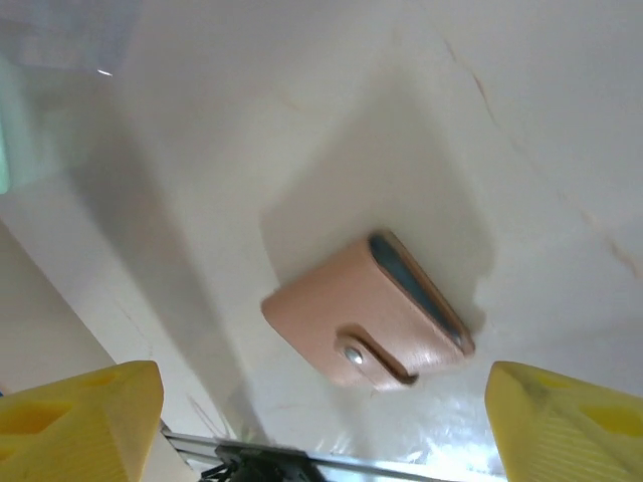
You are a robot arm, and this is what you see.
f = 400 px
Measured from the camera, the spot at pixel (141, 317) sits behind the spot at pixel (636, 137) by 0.329 m.
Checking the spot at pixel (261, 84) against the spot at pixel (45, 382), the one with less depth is the spot at pixel (261, 84).
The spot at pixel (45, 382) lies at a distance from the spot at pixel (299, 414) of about 0.475 m.
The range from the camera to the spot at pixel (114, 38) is 0.224 m.
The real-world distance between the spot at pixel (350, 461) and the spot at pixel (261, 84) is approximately 0.295 m.
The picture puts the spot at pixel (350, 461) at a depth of 0.322 m.
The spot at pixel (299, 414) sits 0.331 m from the camera.
